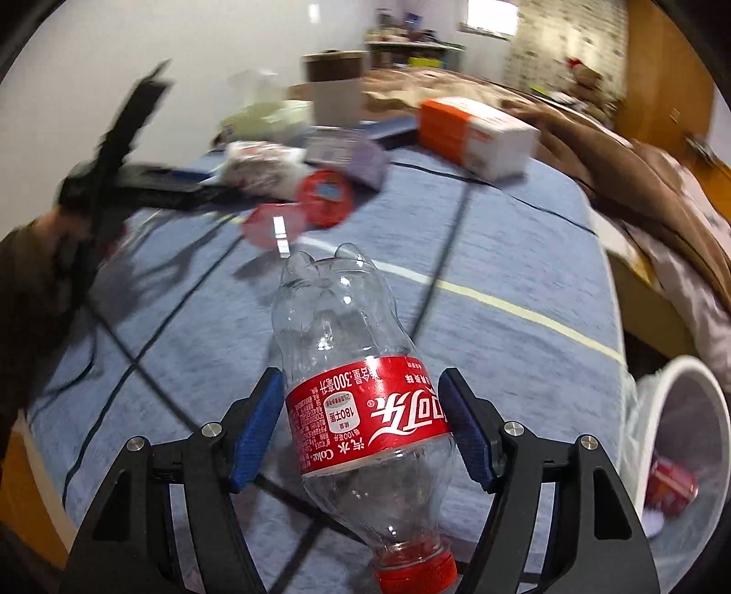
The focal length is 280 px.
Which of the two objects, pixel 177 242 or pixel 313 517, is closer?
pixel 313 517

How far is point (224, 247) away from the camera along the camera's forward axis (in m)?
0.220

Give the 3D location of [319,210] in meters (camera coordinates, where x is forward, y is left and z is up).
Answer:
(0.209, 0.030, 0.072)

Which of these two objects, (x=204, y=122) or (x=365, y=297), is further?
(x=204, y=122)

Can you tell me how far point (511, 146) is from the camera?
0.232 m

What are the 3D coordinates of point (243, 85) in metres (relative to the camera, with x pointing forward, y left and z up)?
(0.315, 0.180, 0.342)

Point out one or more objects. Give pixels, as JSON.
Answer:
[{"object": "empty clear plastic bottle", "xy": [361, 411]}, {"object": "white bin", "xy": [685, 363]}]

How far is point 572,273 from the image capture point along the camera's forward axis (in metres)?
0.185

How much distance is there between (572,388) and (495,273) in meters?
0.098

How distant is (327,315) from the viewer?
0.111m

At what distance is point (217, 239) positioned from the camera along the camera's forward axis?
0.227 m

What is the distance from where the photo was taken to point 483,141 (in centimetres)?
24.2

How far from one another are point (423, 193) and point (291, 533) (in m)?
0.281

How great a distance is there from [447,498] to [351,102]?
409mm

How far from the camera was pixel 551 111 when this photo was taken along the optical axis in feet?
1.980

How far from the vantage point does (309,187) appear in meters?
0.204

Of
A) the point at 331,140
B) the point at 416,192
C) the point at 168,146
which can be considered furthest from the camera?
the point at 168,146

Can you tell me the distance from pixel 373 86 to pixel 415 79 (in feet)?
0.980
